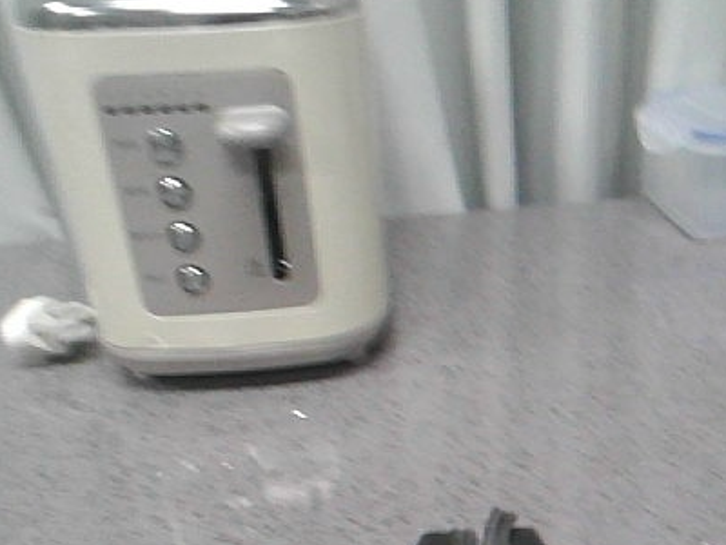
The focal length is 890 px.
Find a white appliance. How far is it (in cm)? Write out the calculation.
Position in the image: (204, 118)
Edges: (56, 191), (372, 158)
Apparent size = √((372 − 56)² + (191 − 158)²) = 318 px
Actual size ≈ 14.3 cm
Distance from the camera = focal length × actual size ÷ apparent size = 890 × 14.3 ÷ 318 = 40.0 cm
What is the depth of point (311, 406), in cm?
44.0
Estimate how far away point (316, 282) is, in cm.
43.0
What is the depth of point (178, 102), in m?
0.38
